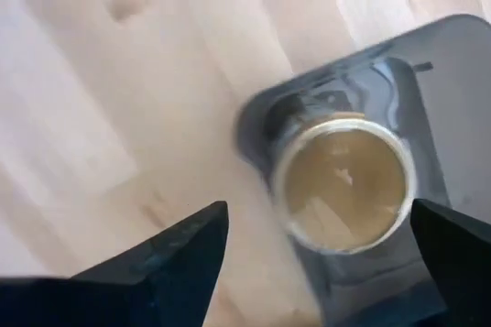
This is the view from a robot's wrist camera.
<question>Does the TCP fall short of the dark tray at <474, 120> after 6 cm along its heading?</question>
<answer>yep</answer>
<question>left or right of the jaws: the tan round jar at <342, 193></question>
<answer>right</answer>
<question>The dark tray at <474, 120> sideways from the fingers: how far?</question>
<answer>13.5 cm right</answer>
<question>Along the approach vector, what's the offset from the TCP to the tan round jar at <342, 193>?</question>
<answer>1.8 cm</answer>
